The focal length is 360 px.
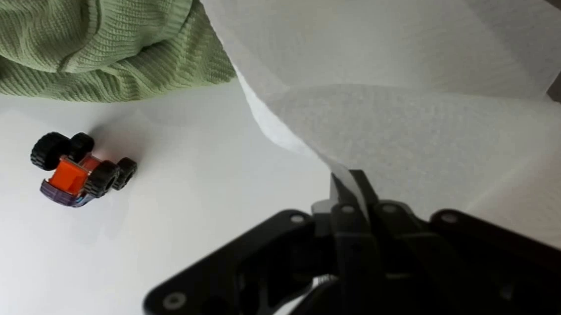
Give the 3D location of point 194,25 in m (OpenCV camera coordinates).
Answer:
(-0.062, -0.095, 0.261)

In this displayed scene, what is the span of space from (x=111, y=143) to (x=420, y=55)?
26.2 centimetres

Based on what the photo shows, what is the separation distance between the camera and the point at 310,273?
125mm

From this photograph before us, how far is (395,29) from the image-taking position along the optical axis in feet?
0.86

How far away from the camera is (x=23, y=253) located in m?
0.35

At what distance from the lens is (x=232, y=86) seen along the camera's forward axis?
0.30m

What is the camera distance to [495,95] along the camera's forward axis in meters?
0.27

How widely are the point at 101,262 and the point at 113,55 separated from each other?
205mm

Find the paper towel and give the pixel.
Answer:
(410, 141)

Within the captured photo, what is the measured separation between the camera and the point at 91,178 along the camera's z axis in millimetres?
260

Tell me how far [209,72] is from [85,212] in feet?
0.61

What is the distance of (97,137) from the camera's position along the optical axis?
0.32 meters

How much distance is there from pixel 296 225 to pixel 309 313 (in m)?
0.04

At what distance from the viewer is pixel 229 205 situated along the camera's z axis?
0.32 m

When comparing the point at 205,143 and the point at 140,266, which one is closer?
the point at 205,143

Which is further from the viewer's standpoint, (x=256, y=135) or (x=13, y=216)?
(x=13, y=216)

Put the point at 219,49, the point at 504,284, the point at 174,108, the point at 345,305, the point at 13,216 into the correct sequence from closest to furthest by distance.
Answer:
1. the point at 345,305
2. the point at 504,284
3. the point at 219,49
4. the point at 174,108
5. the point at 13,216

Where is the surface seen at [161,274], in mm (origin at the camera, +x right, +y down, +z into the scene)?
(-113, 112, 348)
